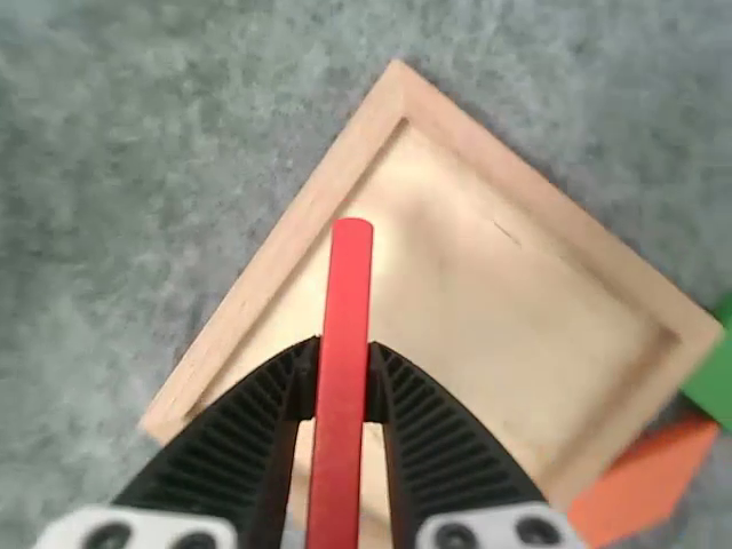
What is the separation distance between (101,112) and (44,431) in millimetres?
99

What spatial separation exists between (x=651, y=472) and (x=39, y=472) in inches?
7.69

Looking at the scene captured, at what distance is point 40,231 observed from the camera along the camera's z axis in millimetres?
148

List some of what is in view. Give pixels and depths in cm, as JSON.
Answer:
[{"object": "square wooden tray", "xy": [287, 251], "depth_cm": 14.2}]

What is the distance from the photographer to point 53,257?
15.0 cm

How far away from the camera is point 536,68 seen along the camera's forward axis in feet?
0.479

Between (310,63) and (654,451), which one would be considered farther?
(654,451)

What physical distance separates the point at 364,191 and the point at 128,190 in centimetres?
6.6

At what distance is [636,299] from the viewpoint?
0.515ft

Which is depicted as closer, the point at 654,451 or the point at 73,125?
the point at 73,125

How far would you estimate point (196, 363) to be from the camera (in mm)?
148

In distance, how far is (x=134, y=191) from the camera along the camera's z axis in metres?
0.147

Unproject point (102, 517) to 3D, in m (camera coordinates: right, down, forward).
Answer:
(-0.036, 0.034, 0.072)

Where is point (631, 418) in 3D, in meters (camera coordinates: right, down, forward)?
(0.085, 0.047, 0.164)

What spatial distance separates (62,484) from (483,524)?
0.150 meters

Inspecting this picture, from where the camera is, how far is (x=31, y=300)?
0.152 metres

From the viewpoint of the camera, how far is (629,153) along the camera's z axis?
0.153 m
